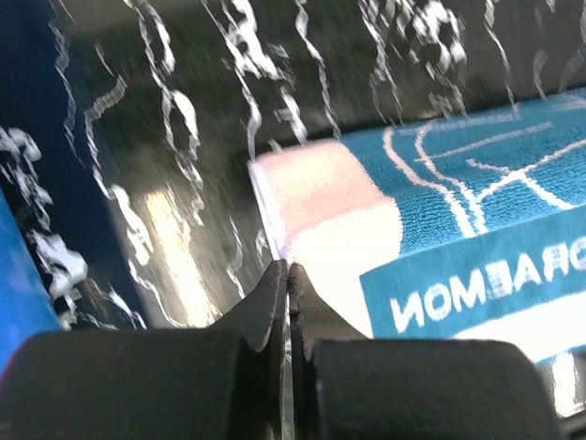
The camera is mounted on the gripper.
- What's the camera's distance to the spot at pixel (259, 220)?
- approx. 10.3 inches
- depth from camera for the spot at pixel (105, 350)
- approx. 1.3 inches
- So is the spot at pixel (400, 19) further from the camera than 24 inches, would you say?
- no
